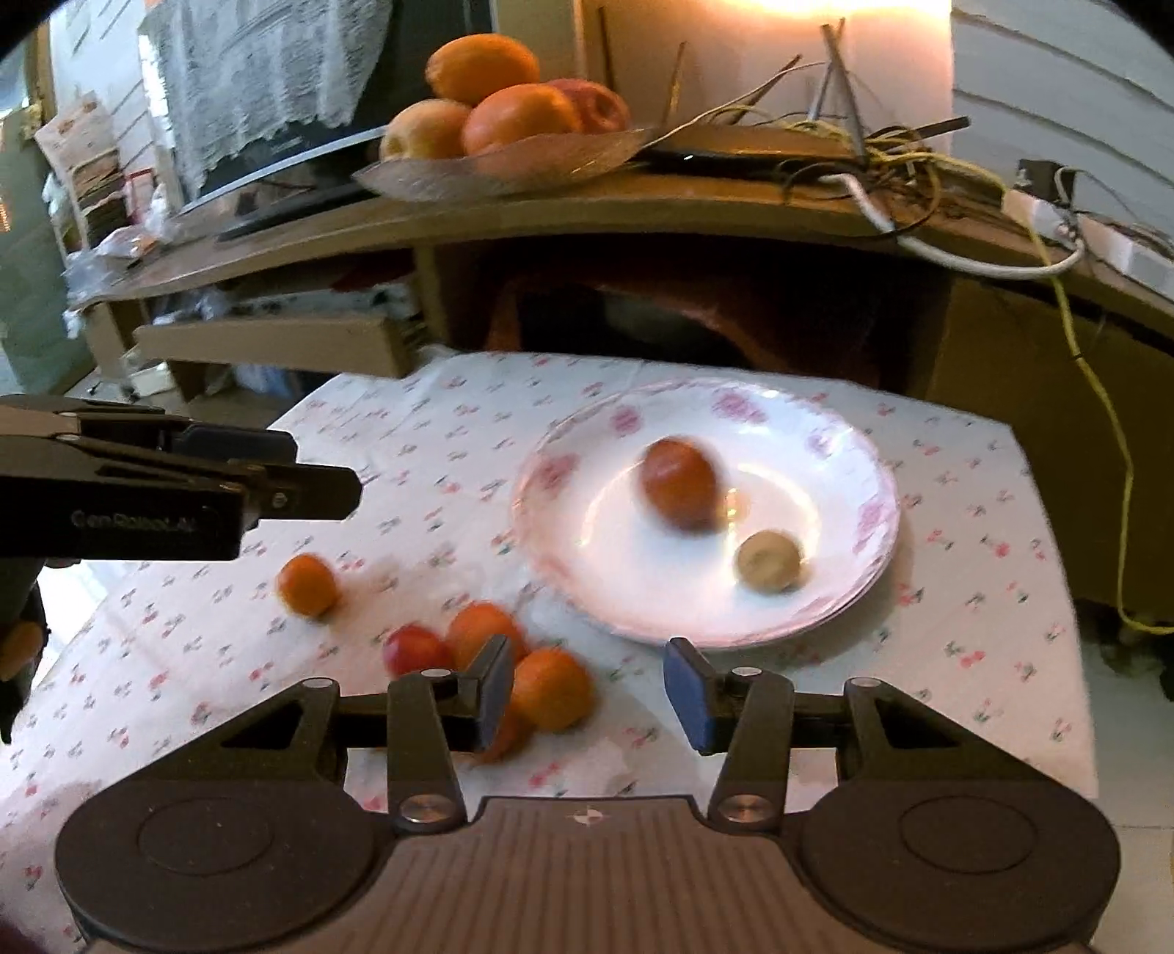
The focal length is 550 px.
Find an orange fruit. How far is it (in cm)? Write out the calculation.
Position in the image: (552, 684)
Opposite edges: (523, 715), (582, 664)
Size in pixels = √((582 − 523)² + (715 − 664)²) = 78 px
Physical size ≈ 2.9 cm
Depth = focal length × physical size / size in pixels = 550 × 2.9 / 78 = 20.4 cm
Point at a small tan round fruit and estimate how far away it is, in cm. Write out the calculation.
Position in the image: (768, 558)
Opposite edges: (769, 530), (769, 594)
Size in pixels = 594 − 530 = 64 px
Physical size ≈ 2.7 cm
Depth = focal length × physical size / size in pixels = 550 × 2.7 / 64 = 23.2 cm
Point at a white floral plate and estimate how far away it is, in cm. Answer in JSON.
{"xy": [800, 472], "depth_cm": 27.7}
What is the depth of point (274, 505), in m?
0.158
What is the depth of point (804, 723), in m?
0.084
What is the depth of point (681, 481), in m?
0.244
